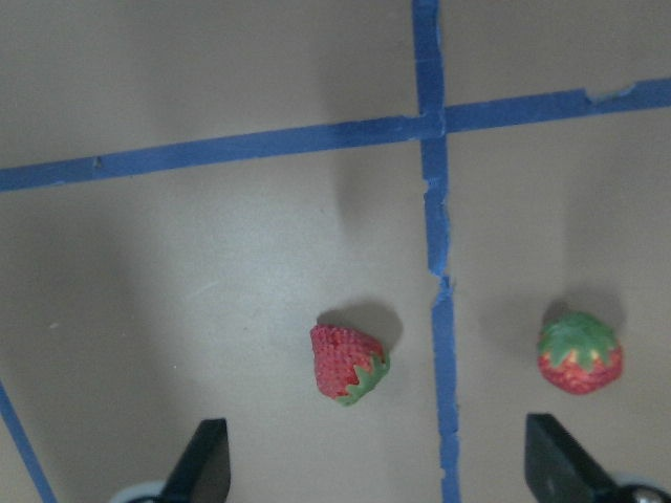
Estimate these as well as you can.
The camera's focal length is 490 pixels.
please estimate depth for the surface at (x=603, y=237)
Approx. 19.1 cm

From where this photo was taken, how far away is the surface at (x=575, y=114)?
Approx. 17.5 cm

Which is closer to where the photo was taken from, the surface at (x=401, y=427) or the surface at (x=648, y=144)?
The surface at (x=648, y=144)

